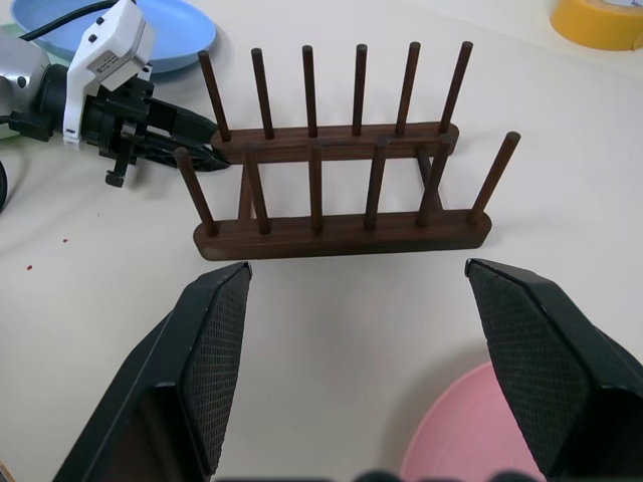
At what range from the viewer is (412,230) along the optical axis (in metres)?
0.284

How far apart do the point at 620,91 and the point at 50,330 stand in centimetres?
54.0

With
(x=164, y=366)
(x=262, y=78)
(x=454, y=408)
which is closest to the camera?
(x=164, y=366)

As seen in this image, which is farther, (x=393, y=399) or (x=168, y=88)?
(x=168, y=88)

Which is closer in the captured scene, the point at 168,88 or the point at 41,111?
the point at 41,111

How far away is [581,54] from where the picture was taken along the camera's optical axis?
0.433 meters

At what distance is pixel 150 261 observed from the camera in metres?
0.286

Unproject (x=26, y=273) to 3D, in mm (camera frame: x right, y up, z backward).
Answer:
(-208, -22, -280)

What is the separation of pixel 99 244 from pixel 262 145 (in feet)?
0.491

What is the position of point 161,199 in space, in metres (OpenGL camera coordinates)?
(-0.126, 0.035, -0.317)

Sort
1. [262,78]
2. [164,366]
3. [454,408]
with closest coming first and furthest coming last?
[164,366], [454,408], [262,78]

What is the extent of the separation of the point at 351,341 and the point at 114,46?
23.2 cm

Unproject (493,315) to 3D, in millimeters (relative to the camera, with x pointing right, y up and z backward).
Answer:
(41, -17, -92)

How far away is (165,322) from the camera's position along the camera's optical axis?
72 millimetres

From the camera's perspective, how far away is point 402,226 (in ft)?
0.936

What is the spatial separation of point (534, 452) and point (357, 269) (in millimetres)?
208

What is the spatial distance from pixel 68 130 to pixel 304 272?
19.1cm

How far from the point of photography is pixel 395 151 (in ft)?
1.115

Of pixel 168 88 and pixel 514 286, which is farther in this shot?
pixel 168 88

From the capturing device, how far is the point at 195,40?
43.3 centimetres

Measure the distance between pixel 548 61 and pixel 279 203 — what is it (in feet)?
1.119

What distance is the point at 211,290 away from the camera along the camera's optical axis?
0.080 meters

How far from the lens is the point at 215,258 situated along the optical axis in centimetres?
28.4
